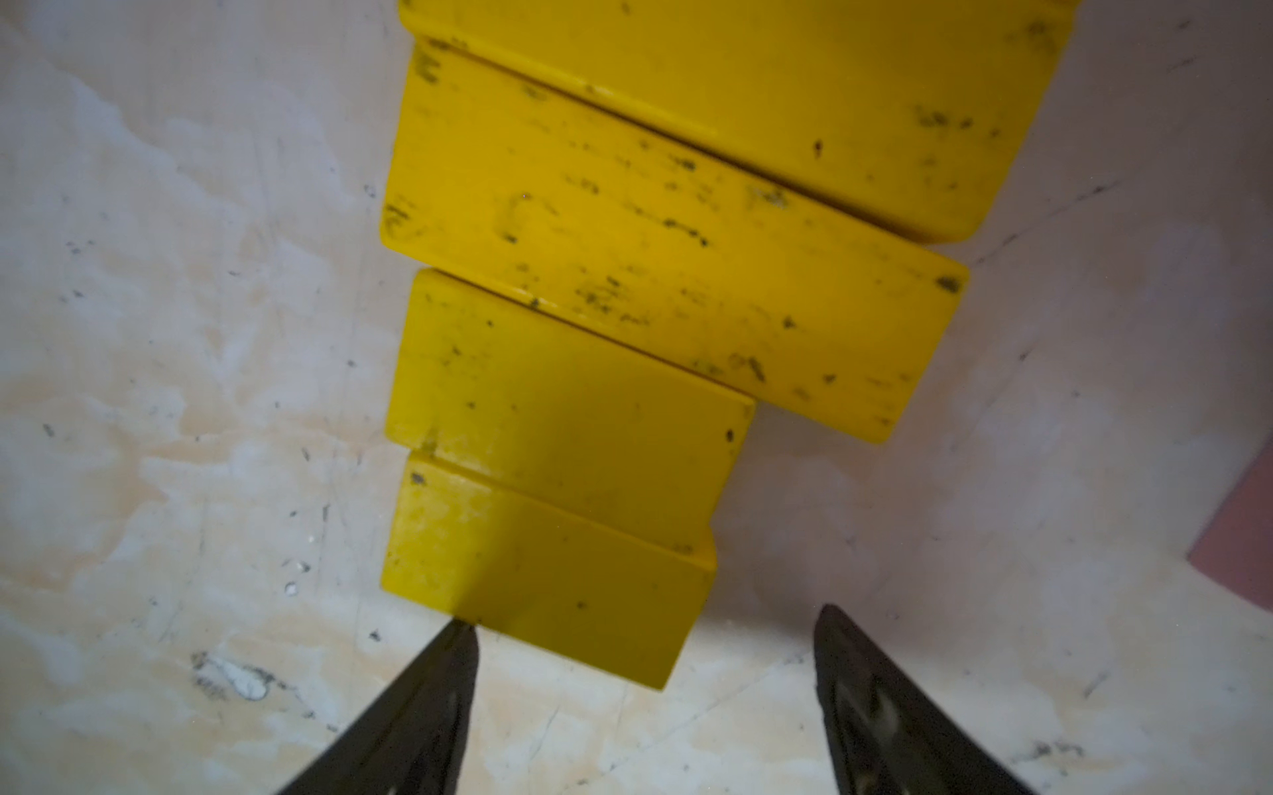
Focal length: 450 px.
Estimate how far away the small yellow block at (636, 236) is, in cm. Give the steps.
Actual size ≈ 9.0 cm
Edge pixels: (397, 139), (929, 357)
Size in pixels = √((929 − 397)² + (357 − 139)²) = 575 px
Depth = focal length × actual size ÷ size in pixels = 450 × 9.0 ÷ 575 = 7.0 cm
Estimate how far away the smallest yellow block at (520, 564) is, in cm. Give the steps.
Actual size ≈ 5.9 cm
Edge pixels: (392, 528), (696, 615)
Size in pixels = √((696 − 392)² + (615 − 528)²) = 316 px
Depth = focal length × actual size ÷ size in pixels = 450 × 5.9 ÷ 316 = 8.4 cm
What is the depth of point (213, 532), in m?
0.10
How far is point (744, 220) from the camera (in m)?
0.07
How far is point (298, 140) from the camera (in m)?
0.08
